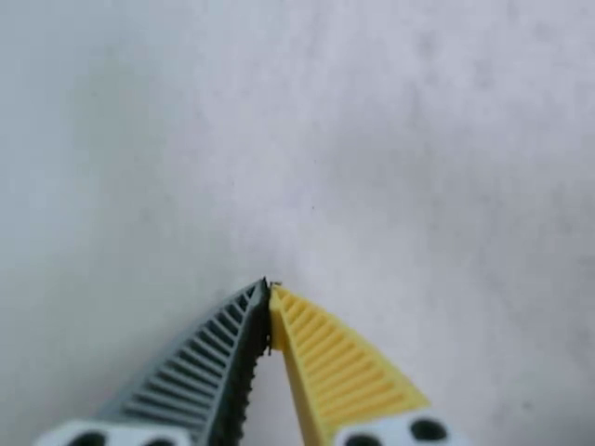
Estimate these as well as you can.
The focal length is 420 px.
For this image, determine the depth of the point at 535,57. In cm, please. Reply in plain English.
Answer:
The depth is 15.7 centimetres.
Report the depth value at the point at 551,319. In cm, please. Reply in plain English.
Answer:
13.7 centimetres from the camera.
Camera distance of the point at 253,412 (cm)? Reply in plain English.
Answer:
About 14.5 centimetres from the camera.
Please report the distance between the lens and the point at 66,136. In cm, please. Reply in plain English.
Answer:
Maybe 17.6 centimetres.
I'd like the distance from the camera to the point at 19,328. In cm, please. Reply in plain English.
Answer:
Depth: 16.0 centimetres.
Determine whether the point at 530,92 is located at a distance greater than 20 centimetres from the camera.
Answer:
no
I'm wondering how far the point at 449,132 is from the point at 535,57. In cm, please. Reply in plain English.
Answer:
roughly 4.3 centimetres
